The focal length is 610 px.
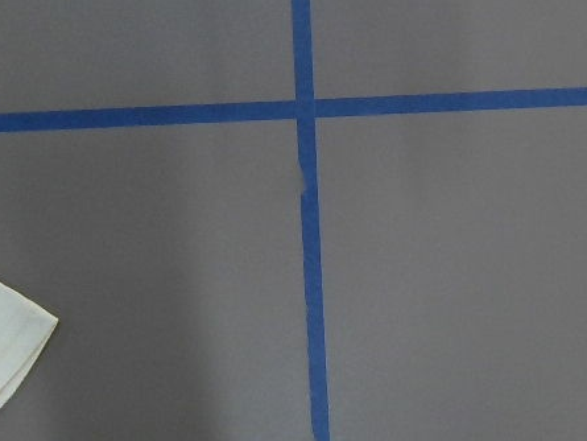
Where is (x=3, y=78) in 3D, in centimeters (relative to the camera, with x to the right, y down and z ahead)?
(-15.2, -7.4, 33.1)

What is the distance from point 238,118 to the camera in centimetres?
33.2

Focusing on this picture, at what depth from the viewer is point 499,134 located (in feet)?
1.09

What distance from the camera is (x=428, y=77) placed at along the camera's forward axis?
1.084 feet

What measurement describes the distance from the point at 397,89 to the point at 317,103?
0.04 meters

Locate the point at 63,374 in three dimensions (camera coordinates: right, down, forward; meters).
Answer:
(-0.126, 0.085, 0.340)

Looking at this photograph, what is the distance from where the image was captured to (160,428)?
1.120ft

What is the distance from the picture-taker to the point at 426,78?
330mm

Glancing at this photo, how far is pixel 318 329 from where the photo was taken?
338 mm

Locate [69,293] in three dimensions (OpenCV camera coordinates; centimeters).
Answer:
(-12.2, 4.0, 33.8)

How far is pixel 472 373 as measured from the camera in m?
0.34

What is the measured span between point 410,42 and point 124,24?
0.499 ft

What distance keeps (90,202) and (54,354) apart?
0.09 metres

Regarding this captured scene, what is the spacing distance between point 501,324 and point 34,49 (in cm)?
29.3

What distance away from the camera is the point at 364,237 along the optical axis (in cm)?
33.6

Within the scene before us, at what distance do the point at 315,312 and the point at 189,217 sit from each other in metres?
0.09

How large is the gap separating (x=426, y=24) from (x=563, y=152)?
104 millimetres

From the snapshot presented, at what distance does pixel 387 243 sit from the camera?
336 millimetres
